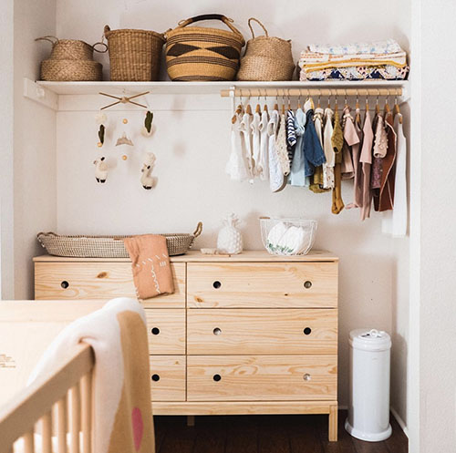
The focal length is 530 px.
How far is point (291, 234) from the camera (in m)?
2.566
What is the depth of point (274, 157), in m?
2.584
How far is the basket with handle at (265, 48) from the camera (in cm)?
265.2
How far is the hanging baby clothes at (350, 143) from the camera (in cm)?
260.0
